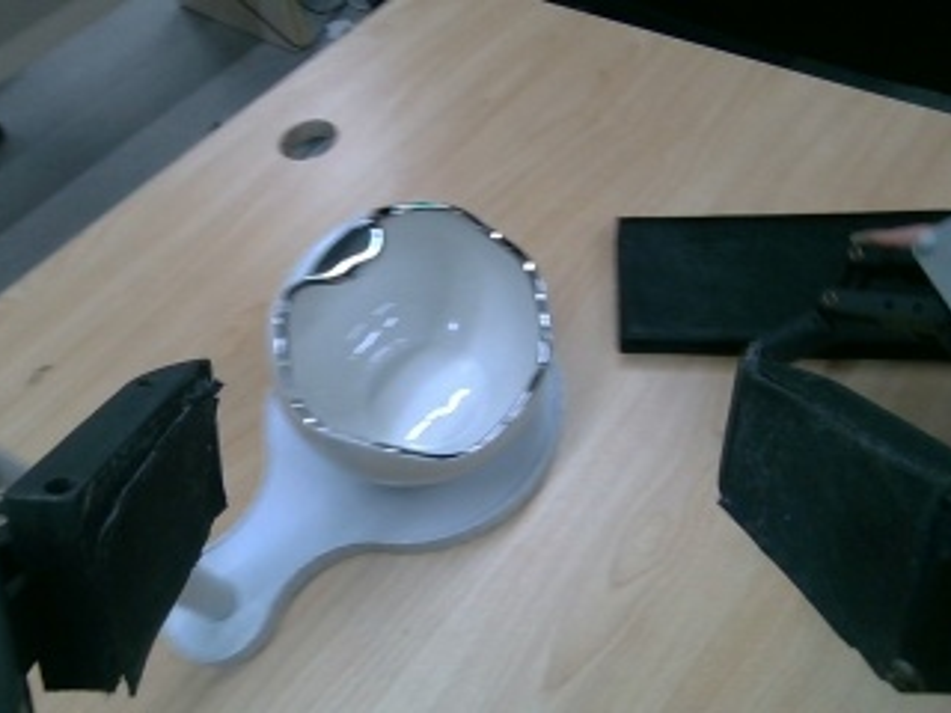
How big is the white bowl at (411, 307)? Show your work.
Actual size ≈ 13.2 cm
Opposite edges: (315, 443), (513, 245)
Size in the image = √((513 − 315)² + (443 − 245)²) = 280 px
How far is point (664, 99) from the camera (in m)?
0.475
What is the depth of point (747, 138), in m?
0.439
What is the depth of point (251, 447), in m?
0.380
